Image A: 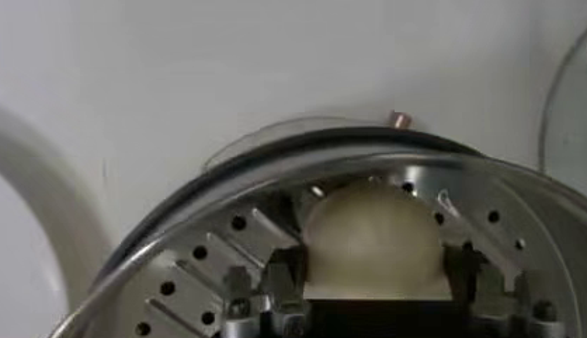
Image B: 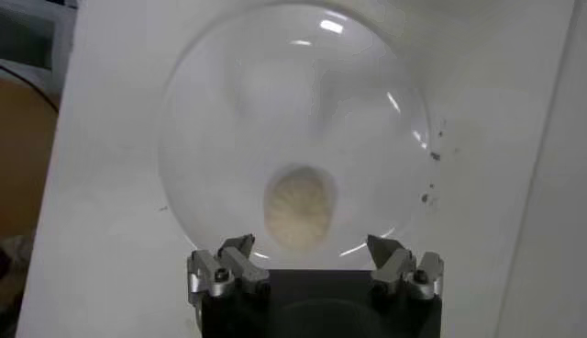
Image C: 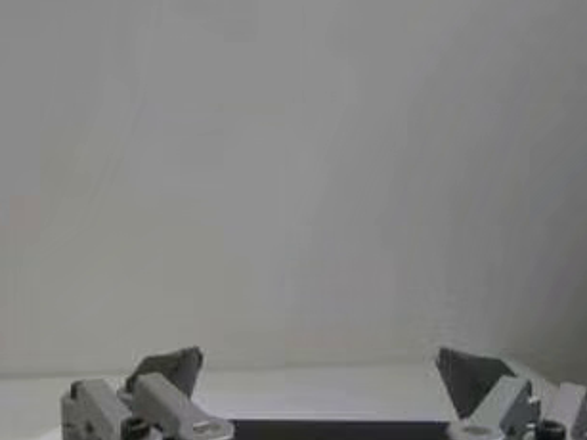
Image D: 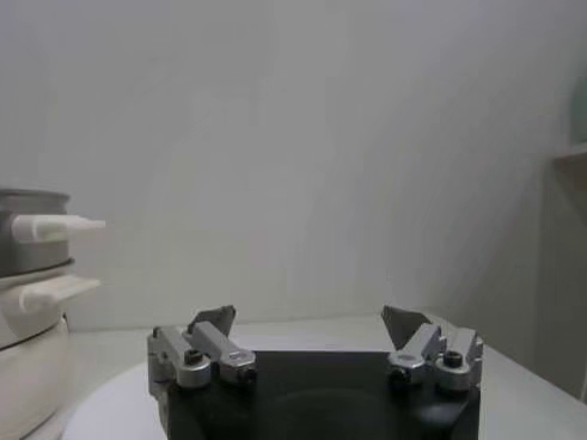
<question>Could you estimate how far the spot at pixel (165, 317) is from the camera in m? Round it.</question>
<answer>about 0.68 meters</answer>
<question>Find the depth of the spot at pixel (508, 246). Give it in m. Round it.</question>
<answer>about 0.73 meters</answer>
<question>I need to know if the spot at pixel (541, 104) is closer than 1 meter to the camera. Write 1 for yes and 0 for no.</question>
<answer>1</answer>
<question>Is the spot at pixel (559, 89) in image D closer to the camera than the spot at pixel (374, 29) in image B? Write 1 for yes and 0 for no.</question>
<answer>0</answer>
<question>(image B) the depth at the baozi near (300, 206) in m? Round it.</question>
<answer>about 0.36 meters</answer>
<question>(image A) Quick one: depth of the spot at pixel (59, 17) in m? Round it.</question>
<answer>about 0.34 meters</answer>
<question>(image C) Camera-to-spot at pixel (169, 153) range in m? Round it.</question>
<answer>about 0.68 meters</answer>
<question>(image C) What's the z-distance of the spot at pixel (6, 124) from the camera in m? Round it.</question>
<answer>about 0.67 meters</answer>
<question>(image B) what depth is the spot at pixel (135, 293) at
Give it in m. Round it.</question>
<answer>about 0.35 meters</answer>
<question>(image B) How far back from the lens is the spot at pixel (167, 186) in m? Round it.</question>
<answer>about 0.33 meters</answer>
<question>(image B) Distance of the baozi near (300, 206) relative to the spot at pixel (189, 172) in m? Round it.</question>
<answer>about 0.13 meters</answer>
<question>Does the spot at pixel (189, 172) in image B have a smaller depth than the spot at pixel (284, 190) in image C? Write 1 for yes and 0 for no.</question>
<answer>1</answer>
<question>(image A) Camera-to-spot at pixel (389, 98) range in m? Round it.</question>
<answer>about 0.37 meters</answer>
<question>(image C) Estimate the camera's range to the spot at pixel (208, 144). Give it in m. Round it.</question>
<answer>about 0.68 meters</answer>
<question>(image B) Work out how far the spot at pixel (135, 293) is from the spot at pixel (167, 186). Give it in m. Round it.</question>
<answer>about 0.14 meters</answer>
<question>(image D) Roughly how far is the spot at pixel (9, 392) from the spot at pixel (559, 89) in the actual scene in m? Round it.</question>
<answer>about 0.92 meters</answer>
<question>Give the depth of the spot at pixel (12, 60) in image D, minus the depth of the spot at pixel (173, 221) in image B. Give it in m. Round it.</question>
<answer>0.33 meters</answer>
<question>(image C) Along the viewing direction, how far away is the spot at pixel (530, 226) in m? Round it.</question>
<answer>about 0.71 meters</answer>
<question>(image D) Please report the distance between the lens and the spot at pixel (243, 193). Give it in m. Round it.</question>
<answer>about 0.69 meters</answer>
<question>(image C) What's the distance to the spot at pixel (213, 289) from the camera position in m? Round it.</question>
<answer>about 0.69 meters</answer>
